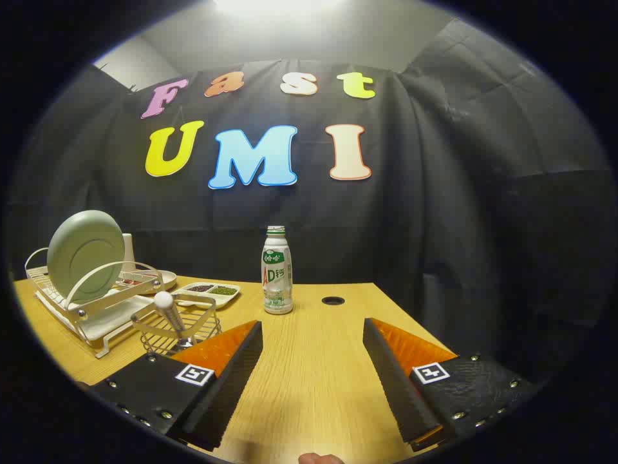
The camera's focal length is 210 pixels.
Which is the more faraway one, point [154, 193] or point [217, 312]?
I'd go with point [154, 193].
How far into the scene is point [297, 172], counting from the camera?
Point [297, 172] sits about 0.751 meters away.
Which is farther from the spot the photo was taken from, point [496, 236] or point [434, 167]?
Point [434, 167] is more distant.
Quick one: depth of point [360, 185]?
0.750 meters, roughly.
